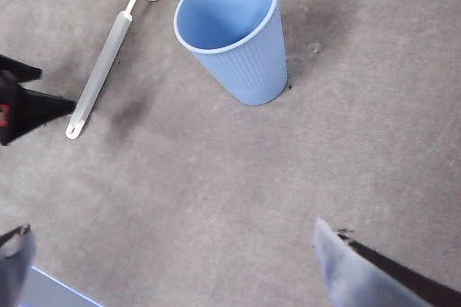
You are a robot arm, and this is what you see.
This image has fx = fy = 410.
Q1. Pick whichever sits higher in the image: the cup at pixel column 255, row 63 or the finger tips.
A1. the cup at pixel column 255, row 63

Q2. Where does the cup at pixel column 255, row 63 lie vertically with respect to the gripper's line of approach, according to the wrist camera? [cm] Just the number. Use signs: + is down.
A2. -2.5

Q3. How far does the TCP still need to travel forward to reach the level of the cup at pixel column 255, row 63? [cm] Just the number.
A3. 21.0

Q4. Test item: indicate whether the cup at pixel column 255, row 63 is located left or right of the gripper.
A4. right

